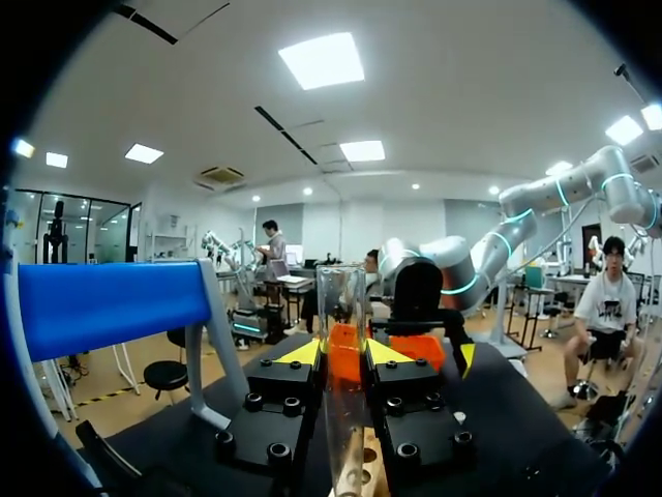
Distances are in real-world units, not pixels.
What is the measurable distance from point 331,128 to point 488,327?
3625 millimetres

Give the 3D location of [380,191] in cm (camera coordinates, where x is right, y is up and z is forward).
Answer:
(84.9, 152.4, 470.3)

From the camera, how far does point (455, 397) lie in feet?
1.10

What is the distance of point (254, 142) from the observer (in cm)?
257.4

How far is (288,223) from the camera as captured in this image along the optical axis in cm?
583.2

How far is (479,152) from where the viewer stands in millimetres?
2611

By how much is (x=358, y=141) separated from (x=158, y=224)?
3.99m

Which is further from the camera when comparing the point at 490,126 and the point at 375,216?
the point at 375,216

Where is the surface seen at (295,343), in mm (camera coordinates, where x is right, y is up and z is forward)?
(-149, -267, 654)

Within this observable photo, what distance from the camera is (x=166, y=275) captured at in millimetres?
170

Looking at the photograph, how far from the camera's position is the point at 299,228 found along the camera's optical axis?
18.876 feet

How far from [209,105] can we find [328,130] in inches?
59.65

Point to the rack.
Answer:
[363,472]

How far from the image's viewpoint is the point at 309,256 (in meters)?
5.69

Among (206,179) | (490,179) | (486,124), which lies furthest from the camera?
(206,179)

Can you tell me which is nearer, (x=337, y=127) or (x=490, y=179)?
(x=337, y=127)

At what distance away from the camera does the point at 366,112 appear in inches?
80.57

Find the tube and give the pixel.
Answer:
[342, 311]

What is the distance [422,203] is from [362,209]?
4.981 ft
